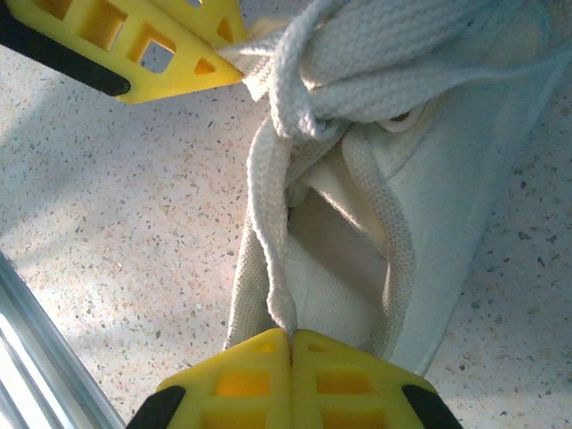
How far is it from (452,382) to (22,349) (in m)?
0.30

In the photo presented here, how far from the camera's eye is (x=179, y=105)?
0.22 m

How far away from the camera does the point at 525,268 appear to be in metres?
0.14

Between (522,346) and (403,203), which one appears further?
(522,346)

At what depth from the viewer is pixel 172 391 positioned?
0.06 m

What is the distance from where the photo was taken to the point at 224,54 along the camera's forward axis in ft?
0.33

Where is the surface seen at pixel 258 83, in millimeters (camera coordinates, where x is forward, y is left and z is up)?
(110, 9, 42)

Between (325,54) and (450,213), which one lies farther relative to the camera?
(450,213)

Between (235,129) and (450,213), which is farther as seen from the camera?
(235,129)

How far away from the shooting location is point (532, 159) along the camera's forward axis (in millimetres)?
142

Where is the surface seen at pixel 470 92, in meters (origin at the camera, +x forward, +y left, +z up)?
(0.093, -0.049, 0.034)

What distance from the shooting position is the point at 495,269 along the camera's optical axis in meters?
0.15

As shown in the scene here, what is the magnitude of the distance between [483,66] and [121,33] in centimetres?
9.4

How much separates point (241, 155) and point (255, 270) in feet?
0.34

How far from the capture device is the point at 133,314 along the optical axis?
225 mm

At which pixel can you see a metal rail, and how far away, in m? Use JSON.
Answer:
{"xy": [36, 340], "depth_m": 0.265}

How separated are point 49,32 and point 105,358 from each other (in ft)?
0.71

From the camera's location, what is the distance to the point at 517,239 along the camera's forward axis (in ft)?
0.47
